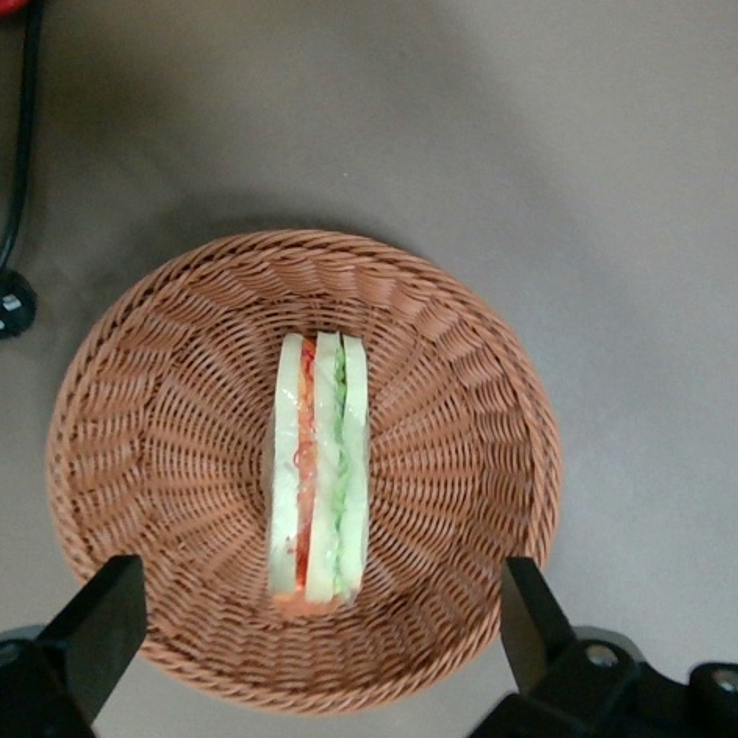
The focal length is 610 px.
**Question:** Estimate depth: the reddish-brown wicker basket located at (168, 411). Use millimeters. If something is missing from the image, reply N/A.
**Answer:** 380mm

